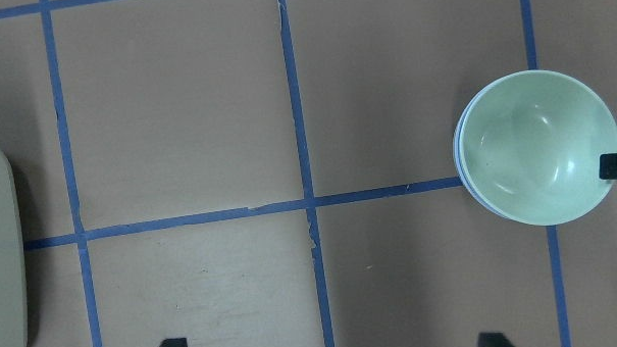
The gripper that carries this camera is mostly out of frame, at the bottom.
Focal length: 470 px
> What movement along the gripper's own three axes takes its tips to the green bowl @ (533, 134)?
Right: 0.222 m, up: 0.064 m, forward: 0.316 m
